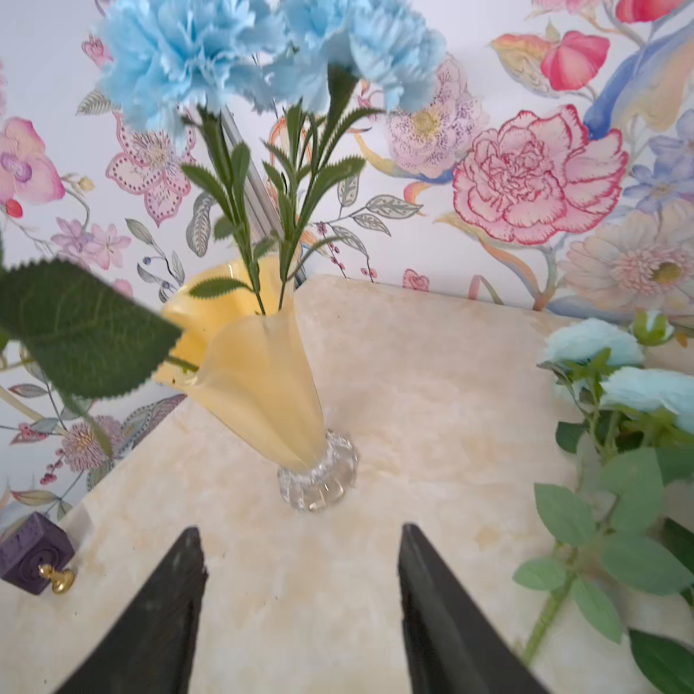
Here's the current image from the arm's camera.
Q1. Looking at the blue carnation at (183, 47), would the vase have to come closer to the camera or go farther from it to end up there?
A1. closer

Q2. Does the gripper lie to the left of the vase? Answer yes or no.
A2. no

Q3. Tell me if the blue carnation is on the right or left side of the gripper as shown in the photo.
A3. left

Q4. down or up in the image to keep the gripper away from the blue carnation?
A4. down

